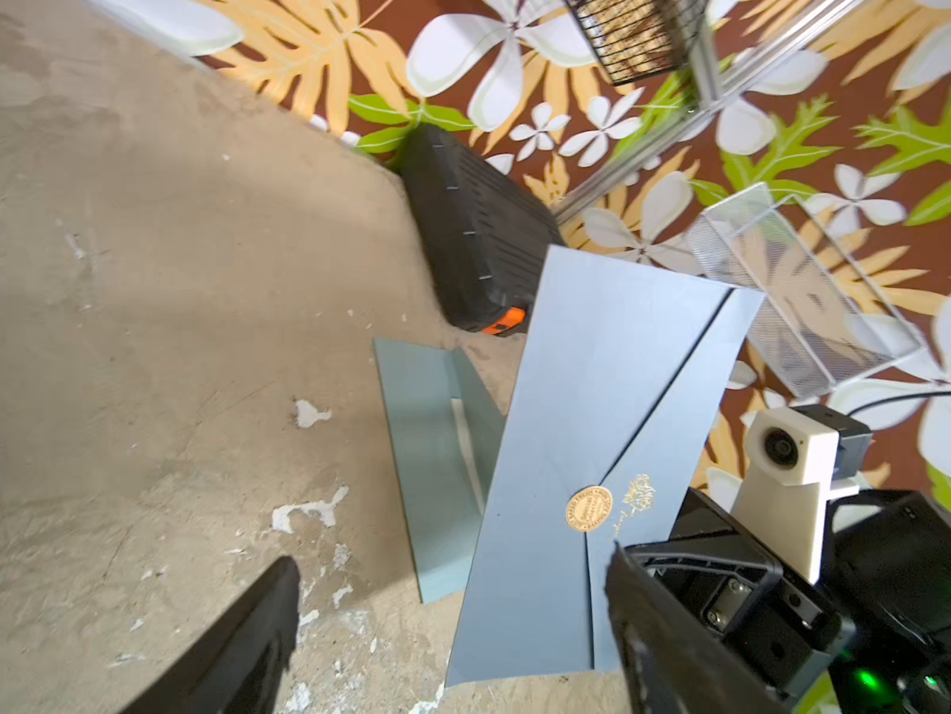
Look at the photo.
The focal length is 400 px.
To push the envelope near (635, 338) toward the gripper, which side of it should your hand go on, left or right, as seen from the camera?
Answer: right
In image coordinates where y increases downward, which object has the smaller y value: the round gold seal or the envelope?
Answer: the envelope
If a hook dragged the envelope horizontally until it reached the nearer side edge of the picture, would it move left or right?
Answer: right
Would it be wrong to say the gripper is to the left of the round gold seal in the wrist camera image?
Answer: no
